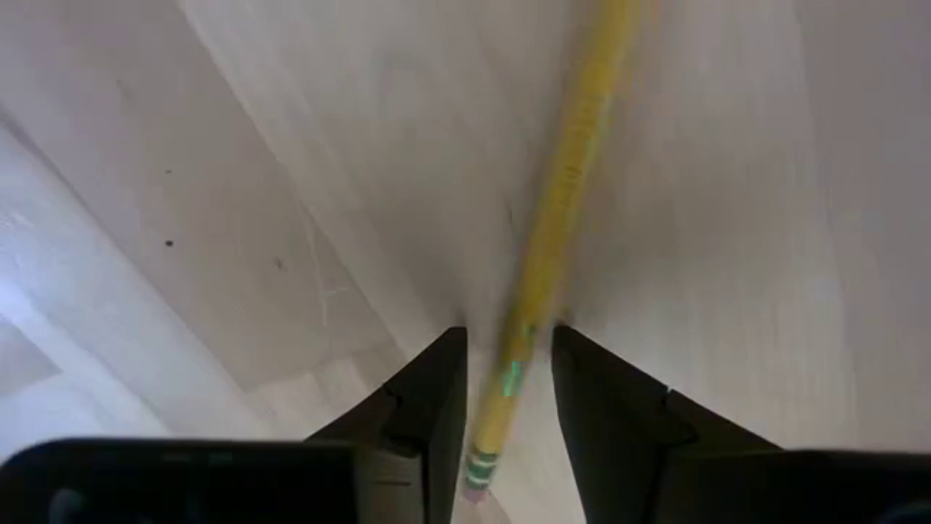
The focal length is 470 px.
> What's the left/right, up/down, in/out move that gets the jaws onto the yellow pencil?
Right by 7 mm, then up by 32 mm, then back by 5 mm.
